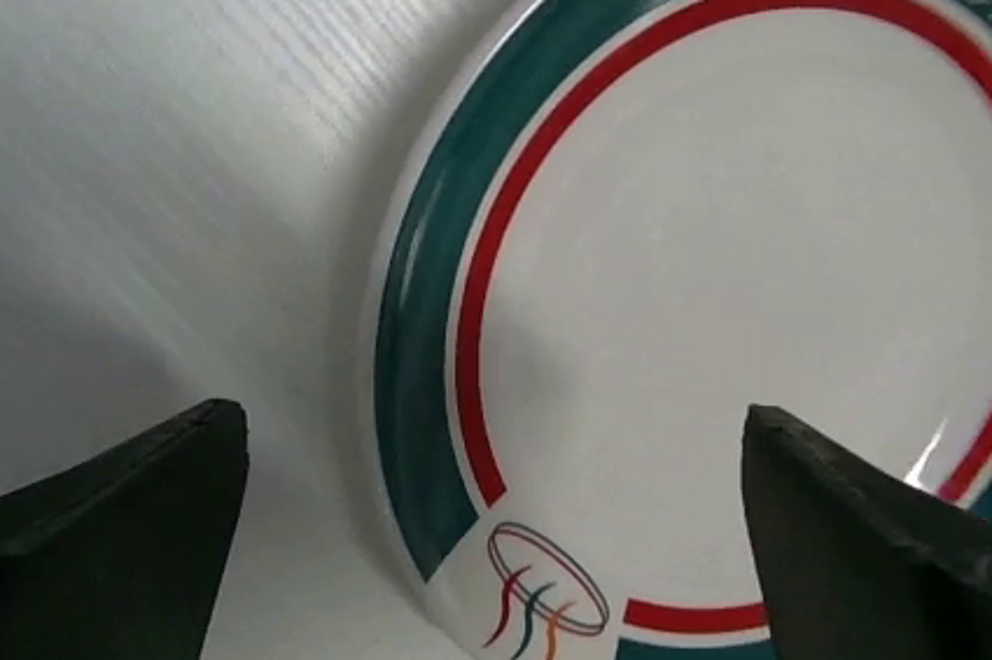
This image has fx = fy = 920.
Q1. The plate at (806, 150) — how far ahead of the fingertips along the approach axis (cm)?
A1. Something like 8.0 cm.

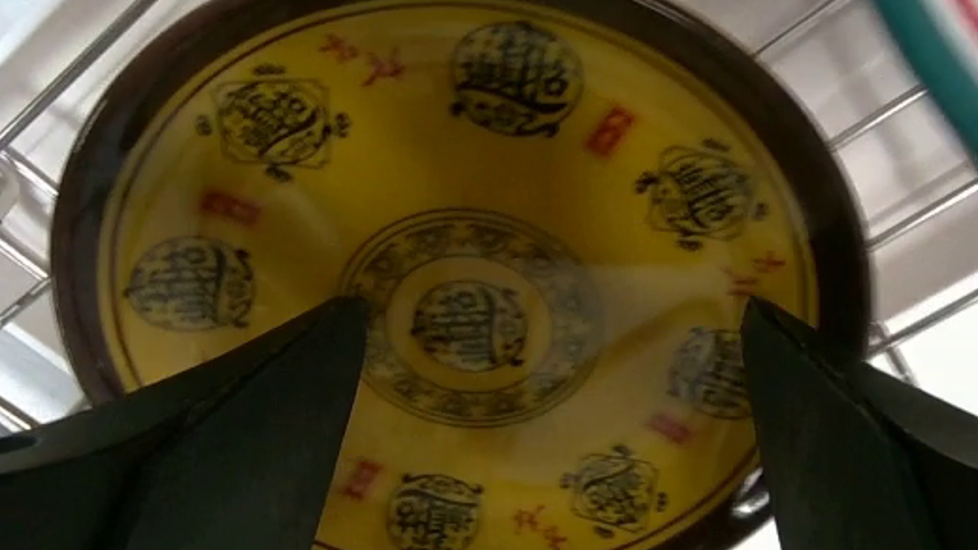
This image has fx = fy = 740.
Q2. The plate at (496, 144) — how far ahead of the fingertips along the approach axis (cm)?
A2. Something like 1.0 cm.

